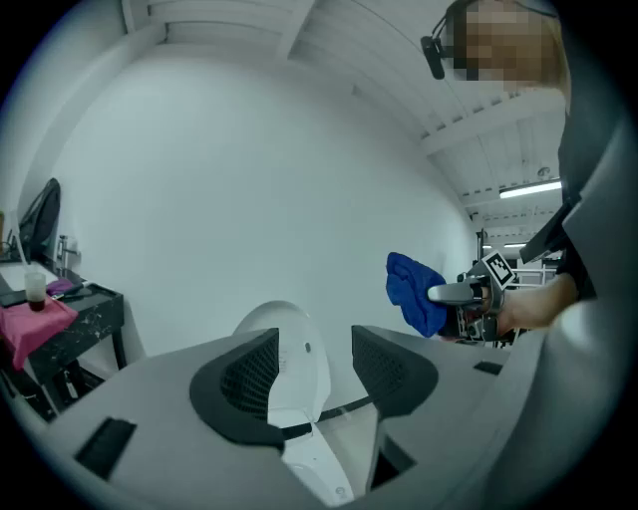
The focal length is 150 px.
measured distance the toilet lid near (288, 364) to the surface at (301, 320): 0.181 meters
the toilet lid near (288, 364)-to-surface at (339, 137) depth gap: 0.315 meters
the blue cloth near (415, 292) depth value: 0.207 meters
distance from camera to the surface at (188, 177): 0.454 meters
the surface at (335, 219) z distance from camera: 0.754 meters
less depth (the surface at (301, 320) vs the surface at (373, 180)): the surface at (301, 320)
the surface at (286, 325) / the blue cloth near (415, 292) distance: 0.469 meters
